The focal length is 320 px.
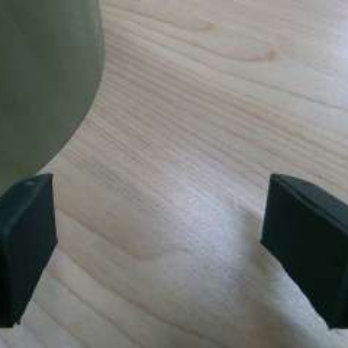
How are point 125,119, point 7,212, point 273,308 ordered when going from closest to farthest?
point 7,212 < point 273,308 < point 125,119

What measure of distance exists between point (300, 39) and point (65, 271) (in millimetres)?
146

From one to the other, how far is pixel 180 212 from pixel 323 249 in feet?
0.19

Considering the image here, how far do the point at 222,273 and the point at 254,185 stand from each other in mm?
36

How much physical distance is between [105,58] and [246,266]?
0.11 metres

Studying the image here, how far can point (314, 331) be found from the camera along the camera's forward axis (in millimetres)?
109

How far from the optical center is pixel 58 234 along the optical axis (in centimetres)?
12.0

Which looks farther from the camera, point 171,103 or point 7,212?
point 171,103

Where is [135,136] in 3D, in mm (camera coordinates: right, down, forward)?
(-17, -16, 136)

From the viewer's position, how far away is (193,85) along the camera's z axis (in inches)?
5.72

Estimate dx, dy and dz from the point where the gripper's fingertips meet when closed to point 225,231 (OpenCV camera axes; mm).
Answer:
(24, 15, 8)

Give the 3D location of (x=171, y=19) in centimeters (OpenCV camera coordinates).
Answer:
(-0.2, -7.9, 16.1)

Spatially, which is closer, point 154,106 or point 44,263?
point 44,263

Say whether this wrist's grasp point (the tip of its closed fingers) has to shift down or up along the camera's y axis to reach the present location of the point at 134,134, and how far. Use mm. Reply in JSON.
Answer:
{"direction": "up", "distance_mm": 24}

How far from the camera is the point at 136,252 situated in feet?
0.39

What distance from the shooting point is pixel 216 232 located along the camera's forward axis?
0.12 metres

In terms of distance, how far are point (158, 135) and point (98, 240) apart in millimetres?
51

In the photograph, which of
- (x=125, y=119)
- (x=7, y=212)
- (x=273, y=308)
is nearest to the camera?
(x=7, y=212)

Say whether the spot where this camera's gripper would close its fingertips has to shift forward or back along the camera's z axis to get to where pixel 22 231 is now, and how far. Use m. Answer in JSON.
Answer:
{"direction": "back", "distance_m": 0.044}

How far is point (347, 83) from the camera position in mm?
145

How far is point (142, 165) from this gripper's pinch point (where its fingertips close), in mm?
22

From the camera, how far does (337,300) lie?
0.07m

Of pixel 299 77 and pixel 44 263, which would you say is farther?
pixel 299 77

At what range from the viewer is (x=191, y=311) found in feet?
0.36

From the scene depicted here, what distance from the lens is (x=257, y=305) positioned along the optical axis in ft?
0.36

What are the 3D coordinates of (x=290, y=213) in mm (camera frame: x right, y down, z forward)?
(30, 10, 86)

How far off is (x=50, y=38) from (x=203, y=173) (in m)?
0.07
